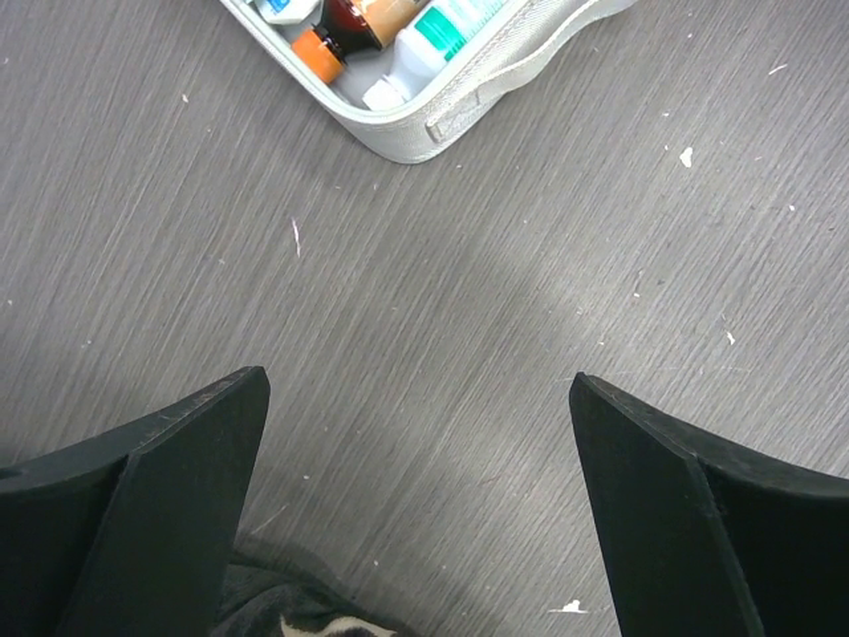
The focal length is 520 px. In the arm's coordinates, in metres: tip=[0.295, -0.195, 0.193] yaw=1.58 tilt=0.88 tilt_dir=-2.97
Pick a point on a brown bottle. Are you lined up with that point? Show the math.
Brown bottle: at (352, 25)
Spot straight below the gripper: (475, 344)
Error right in the image ≈ -0.062 m
Error up in the image ≈ 0.175 m
Image right, in the arm's axes = (cos(yaw), sin(yaw)) = (cos(1.58), sin(1.58)) = (-0.009, 1.000)
Image up, in the arm's axes = (-sin(yaw), cos(yaw)) = (-1.000, -0.009)
Move = error right × image right + error up × image up = -0.062 × (-0.009, 1.000) + 0.175 × (-1.000, -0.009) = (-0.174, -0.064) m
Target = tip + move = (0.295, -0.195) + (-0.174, -0.064) = (0.121, -0.259) m
Length of the move = √((-0.174)² + (-0.064)²) = 0.185 m
Lined up (within 0.02 m)? 0.185 ≥ 0.02, so no
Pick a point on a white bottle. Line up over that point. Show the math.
White bottle: at (446, 25)
Spot straight below the gripper: (475, 344)
Error right in the image ≈ -0.010 m
Error up in the image ≈ 0.167 m
Image right, in the arm's axes = (cos(yaw), sin(yaw)) = (cos(1.58), sin(1.58)) = (-0.009, 1.000)
Image up, in the arm's axes = (-sin(yaw), cos(yaw)) = (-1.000, -0.009)
Move = error right × image right + error up × image up = -0.010 × (-0.009, 1.000) + 0.167 × (-1.000, -0.009) = (-0.167, -0.012) m
Target = tip + move = (0.295, -0.195) + (-0.167, -0.012) = (0.128, -0.207) m
Length of the move = √((-0.167)² + (-0.012)²) = 0.167 m
Lined up already (within 0.02 m)? 0.167 ≥ 0.02, so no
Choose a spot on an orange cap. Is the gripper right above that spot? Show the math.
Orange cap: at (308, 47)
Spot straight below the gripper: (475, 344)
Error right in the image ≈ -0.088 m
Error up in the image ≈ 0.167 m
Image right, in the arm's axes = (cos(yaw), sin(yaw)) = (cos(1.58), sin(1.58)) = (-0.009, 1.000)
Image up, in the arm's axes = (-sin(yaw), cos(yaw)) = (-1.000, -0.009)
Move = error right × image right + error up × image up = -0.088 × (-0.009, 1.000) + 0.167 × (-1.000, -0.009) = (-0.166, -0.090) m
Target = tip + move = (0.295, -0.195) + (-0.166, -0.090) = (0.129, -0.285) m
Length of the move = √((-0.166)² + (-0.090)²) = 0.189 m
Lined up (within 0.02 m)? 0.189 ≥ 0.02, so no
